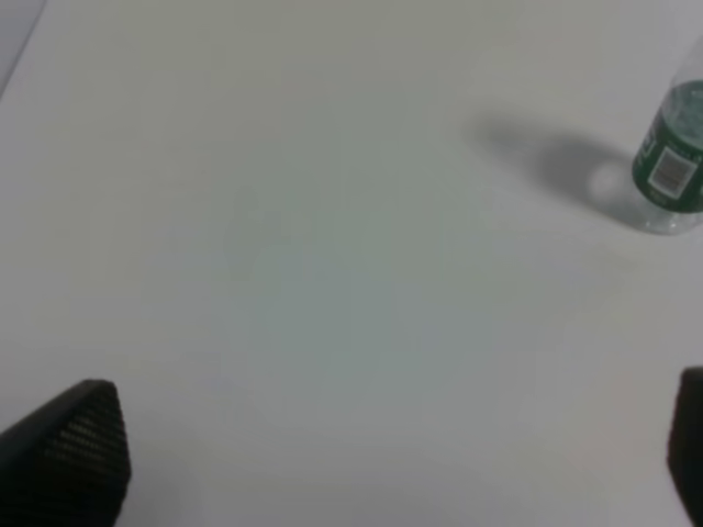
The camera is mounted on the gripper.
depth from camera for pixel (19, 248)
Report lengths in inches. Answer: About 16.8 inches from the camera.
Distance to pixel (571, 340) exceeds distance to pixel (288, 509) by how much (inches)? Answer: Estimated 2.2 inches.
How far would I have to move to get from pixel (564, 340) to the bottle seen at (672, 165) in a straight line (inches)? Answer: roughly 4.4 inches
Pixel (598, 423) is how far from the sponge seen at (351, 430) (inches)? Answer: I can't see the sponge here.
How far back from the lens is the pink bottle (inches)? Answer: I can't answer that: there isn't a pink bottle in the photo.
